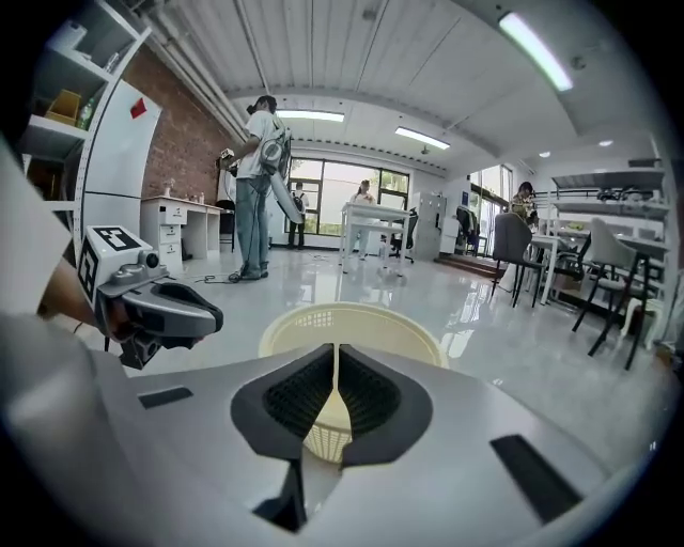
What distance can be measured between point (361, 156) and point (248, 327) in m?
4.63

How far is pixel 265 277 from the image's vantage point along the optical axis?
1382mm

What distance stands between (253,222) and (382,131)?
3529 mm

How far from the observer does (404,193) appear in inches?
169.36

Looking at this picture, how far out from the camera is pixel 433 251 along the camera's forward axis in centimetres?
405.8

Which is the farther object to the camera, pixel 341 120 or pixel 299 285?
pixel 341 120

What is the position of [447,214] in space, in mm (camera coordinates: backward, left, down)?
(-4206, -3264, -1661)

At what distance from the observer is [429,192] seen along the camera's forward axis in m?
3.78

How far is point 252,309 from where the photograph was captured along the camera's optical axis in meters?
0.79

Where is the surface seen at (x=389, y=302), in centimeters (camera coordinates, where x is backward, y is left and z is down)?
(-106.6, -34.6, 23.1)

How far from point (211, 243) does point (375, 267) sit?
254.4cm

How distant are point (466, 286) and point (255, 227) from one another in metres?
2.31

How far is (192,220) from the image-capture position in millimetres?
1750

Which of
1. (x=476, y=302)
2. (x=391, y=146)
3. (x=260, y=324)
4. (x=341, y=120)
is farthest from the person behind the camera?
(x=391, y=146)

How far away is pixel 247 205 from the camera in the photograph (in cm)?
112.5

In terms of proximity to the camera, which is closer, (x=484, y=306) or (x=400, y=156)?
(x=484, y=306)

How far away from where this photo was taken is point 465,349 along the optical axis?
0.56 m

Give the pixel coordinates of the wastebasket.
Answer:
[353, 321]
